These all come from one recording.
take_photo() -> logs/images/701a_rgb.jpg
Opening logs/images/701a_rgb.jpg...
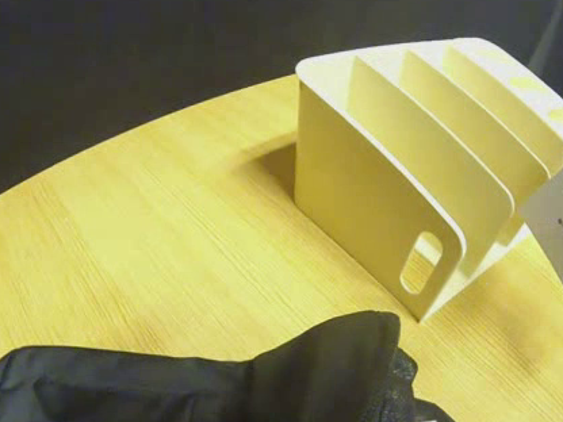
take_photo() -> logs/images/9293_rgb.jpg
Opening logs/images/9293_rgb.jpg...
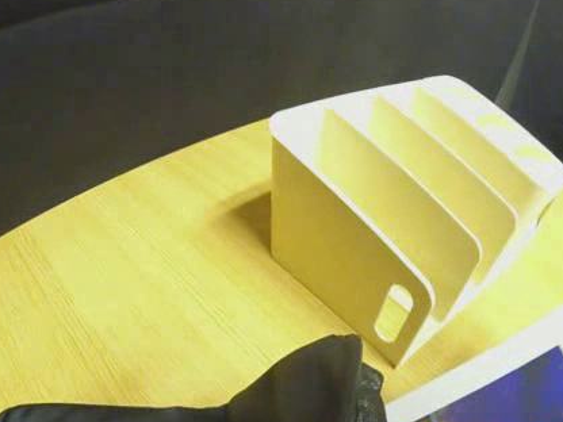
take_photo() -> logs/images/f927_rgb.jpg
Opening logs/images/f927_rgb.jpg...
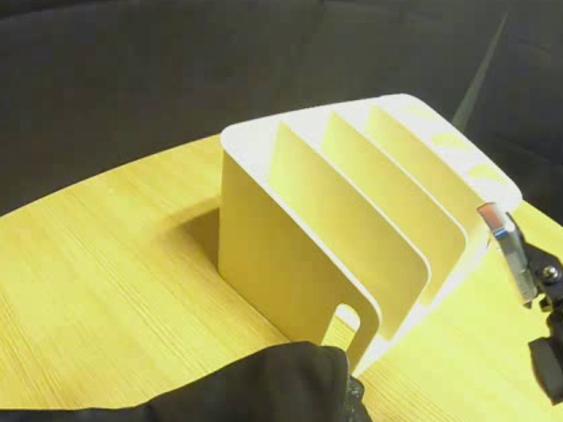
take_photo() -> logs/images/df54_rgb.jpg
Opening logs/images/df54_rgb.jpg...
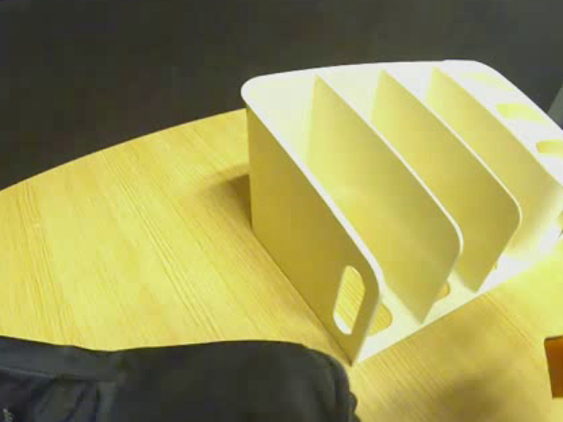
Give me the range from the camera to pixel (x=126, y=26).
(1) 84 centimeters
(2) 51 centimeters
2
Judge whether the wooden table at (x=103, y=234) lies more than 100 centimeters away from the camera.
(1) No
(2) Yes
1
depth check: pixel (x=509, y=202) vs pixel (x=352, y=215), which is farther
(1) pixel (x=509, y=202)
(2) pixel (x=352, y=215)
2
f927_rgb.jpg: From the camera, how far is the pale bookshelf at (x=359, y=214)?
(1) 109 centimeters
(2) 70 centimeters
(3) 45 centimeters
3
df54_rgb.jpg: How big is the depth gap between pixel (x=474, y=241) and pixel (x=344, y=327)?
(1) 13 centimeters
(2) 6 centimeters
2
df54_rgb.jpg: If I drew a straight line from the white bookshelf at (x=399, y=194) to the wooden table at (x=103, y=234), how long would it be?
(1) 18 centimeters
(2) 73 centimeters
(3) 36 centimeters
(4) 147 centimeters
3
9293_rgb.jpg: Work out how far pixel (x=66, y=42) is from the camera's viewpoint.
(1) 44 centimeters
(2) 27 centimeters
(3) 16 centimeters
1
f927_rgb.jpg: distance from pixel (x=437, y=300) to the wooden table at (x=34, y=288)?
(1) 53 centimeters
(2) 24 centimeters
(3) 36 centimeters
1
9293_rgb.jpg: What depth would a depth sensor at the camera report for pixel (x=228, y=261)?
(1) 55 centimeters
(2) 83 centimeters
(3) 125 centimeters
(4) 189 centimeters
1
